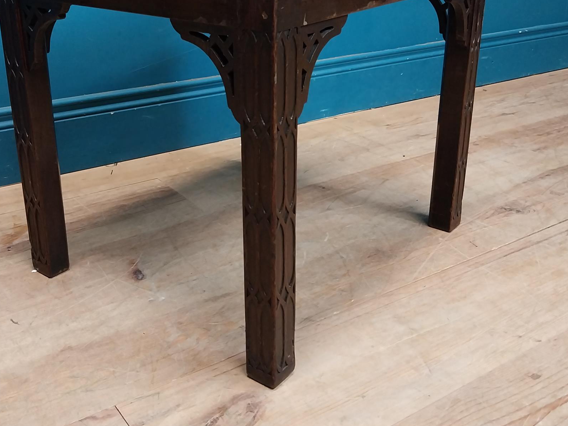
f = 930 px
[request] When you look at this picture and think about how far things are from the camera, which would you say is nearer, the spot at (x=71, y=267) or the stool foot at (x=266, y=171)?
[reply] stool foot at (x=266, y=171)
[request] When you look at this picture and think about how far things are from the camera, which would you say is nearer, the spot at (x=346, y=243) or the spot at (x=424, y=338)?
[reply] spot at (x=424, y=338)
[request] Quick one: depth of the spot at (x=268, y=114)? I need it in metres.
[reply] 1.05
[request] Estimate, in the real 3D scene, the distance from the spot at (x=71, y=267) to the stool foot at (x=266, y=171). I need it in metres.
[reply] 0.49
